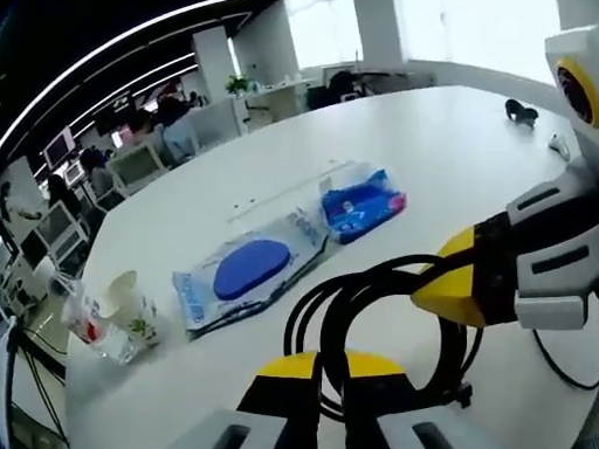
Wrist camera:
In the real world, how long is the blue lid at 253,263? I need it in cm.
The object referred to as the blue lid at 253,263 is roughly 11.1 centimetres long.
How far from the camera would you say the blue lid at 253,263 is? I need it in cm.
The scene depth at the blue lid at 253,263 is 31.3 centimetres.
